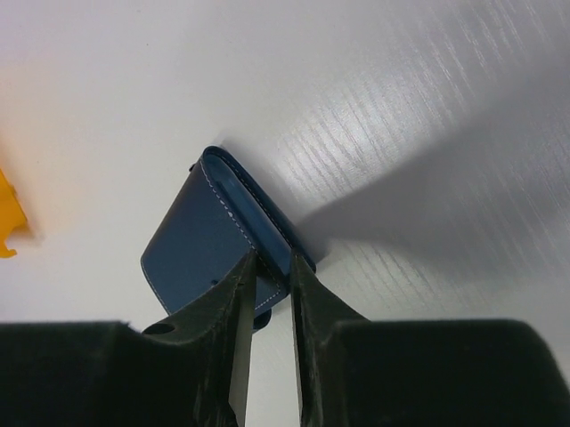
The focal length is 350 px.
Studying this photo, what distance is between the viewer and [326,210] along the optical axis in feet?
0.494

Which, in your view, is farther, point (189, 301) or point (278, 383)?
point (278, 383)

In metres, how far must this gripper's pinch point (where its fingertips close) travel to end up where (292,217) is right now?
0.024

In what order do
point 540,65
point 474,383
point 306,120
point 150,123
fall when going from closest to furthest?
1. point 474,383
2. point 540,65
3. point 306,120
4. point 150,123

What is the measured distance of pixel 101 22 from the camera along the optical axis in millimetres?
180

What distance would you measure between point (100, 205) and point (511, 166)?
9.94 inches

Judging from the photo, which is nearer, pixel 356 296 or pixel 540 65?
pixel 540 65

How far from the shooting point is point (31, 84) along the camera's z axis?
0.240 meters

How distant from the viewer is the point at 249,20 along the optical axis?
135 millimetres

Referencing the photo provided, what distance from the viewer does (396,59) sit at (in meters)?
0.113

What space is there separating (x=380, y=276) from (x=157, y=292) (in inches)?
5.61

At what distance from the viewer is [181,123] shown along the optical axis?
0.177m

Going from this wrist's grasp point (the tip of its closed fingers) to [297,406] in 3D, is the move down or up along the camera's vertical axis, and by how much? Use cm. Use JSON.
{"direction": "down", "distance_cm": 10.1}

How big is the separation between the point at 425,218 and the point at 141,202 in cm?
17.3

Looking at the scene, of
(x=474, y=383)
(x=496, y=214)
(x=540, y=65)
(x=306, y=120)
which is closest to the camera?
(x=474, y=383)

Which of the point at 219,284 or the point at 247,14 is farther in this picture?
the point at 247,14

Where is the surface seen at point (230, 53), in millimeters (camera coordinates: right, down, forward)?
(-24, -68, 146)

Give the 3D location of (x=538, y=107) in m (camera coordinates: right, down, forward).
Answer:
(0.072, -0.031, 0.099)

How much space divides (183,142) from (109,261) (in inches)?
6.06

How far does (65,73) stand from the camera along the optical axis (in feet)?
0.701

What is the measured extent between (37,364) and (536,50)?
0.125 m

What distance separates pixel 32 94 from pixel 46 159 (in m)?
0.050

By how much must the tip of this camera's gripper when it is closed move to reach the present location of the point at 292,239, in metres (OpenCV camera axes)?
(0.008, -0.008, 0.014)

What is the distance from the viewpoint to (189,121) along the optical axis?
0.173 m

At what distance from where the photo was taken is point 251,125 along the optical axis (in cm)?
15.4

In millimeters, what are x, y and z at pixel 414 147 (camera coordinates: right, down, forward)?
(44, -24, 121)

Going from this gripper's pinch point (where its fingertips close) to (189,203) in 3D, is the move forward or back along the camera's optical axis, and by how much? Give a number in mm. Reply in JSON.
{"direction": "forward", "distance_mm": 24}
